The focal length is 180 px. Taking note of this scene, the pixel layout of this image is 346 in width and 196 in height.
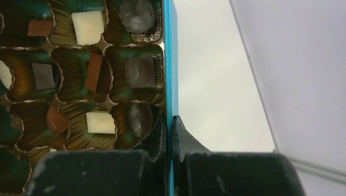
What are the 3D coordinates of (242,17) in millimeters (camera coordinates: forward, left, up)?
(507, -202, 235)

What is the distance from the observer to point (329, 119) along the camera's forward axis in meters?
0.470

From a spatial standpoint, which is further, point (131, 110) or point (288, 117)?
point (288, 117)

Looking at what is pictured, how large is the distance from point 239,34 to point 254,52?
0.074 metres

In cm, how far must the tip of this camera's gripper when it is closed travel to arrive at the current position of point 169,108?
2.9

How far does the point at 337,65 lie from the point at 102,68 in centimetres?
50.6

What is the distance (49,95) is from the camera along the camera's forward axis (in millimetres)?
167

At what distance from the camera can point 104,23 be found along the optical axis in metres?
0.150

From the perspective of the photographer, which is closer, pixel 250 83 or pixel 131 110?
pixel 131 110

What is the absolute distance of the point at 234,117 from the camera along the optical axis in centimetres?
49.6

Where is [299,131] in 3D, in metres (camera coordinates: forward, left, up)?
(0.552, -0.401, -0.103)

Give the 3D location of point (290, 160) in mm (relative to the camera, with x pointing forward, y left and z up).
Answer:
(631, -425, -222)

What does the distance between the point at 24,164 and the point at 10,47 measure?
0.346ft

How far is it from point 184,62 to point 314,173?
56.0 centimetres

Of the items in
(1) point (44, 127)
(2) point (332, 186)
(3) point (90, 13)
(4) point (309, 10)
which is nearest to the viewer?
(3) point (90, 13)

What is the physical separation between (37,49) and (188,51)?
308 millimetres

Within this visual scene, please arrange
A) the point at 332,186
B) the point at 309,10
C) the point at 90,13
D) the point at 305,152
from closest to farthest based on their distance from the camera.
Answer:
the point at 90,13 < the point at 309,10 < the point at 332,186 < the point at 305,152

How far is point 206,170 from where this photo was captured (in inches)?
1.26

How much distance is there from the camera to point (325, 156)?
20.89 inches

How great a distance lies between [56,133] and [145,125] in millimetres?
88

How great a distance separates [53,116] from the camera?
16.8cm

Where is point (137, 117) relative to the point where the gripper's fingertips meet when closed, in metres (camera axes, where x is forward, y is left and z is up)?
(0.013, 0.030, 0.000)

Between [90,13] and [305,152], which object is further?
[305,152]

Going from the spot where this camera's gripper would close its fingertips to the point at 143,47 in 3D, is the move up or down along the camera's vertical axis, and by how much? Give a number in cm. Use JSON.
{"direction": "up", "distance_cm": 6.0}

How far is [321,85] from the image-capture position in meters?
0.445

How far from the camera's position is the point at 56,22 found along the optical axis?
15.0cm

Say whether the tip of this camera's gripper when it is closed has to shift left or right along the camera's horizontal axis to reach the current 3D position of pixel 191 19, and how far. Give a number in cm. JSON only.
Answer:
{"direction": "right", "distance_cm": 4.8}
